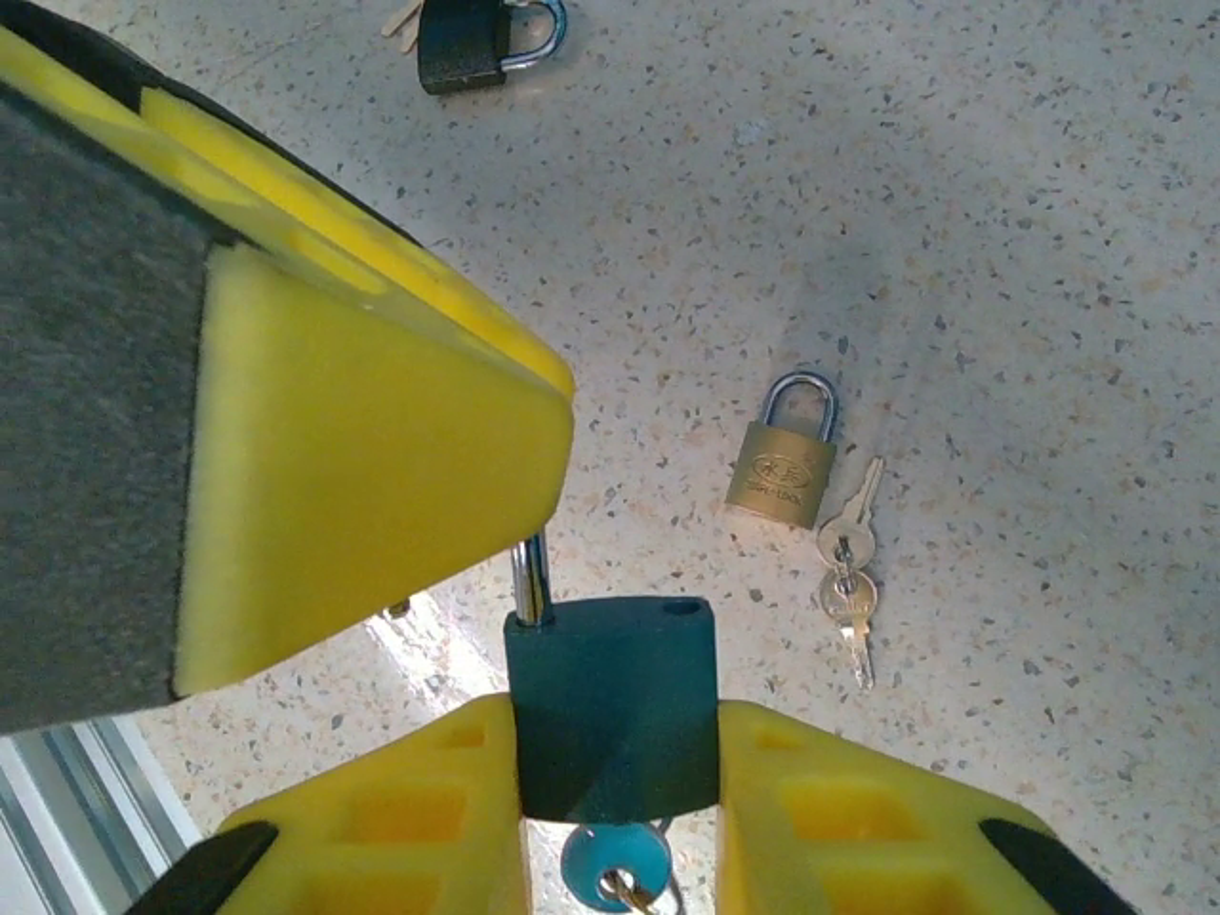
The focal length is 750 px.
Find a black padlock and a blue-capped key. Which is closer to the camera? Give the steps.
Black padlock: pixel (467, 35), depth ≈ 24.2 cm
Blue-capped key: pixel (610, 862), depth ≈ 9.0 cm
Depths: 9.0 < 24.2
Closer: blue-capped key
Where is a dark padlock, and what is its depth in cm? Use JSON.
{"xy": [614, 696], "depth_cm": 8.5}
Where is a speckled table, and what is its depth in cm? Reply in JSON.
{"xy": [1068, 229], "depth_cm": 20.0}
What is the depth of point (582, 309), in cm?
23.2
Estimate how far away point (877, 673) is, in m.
0.198
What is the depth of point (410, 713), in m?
0.229
